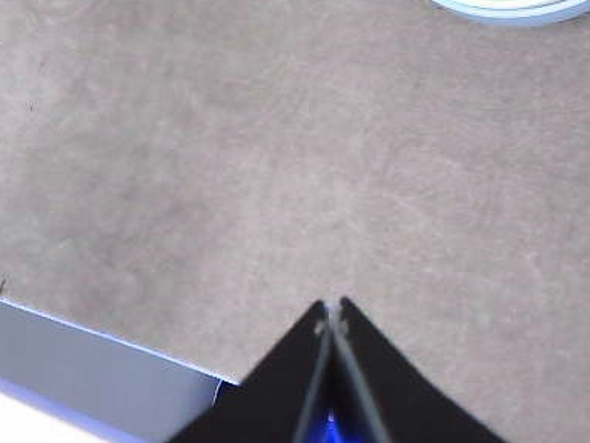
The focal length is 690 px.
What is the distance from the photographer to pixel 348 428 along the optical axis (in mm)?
108

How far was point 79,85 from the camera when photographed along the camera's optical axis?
43.5 centimetres

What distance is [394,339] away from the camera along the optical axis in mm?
338

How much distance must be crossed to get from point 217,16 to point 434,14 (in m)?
0.128

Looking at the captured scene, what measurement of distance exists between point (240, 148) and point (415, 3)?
0.401ft

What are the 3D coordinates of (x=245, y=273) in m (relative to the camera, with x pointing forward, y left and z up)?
(0.375, 0.027, -0.027)

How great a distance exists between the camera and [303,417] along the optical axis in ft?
0.300

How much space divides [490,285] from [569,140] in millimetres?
77

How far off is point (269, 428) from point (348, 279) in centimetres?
26.7

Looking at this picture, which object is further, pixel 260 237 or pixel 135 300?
pixel 135 300

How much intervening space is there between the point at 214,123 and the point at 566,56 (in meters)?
0.190

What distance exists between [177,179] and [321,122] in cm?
9.2

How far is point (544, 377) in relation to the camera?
1.012ft

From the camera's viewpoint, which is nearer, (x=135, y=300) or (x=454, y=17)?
(x=454, y=17)

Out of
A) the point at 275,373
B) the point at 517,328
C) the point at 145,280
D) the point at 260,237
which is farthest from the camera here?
the point at 145,280

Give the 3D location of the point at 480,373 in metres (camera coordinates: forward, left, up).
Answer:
(0.320, -0.085, -0.070)

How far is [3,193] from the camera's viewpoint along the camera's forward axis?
0.447m

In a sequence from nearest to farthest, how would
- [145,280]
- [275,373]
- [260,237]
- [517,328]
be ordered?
[275,373] → [517,328] → [260,237] → [145,280]

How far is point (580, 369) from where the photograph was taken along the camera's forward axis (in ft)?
0.993

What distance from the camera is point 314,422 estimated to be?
0.102 m

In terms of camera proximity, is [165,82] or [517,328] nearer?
[517,328]

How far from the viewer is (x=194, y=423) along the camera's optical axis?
0.089m

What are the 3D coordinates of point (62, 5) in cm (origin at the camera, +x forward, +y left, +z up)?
(44.8, 14.9, 13.9)
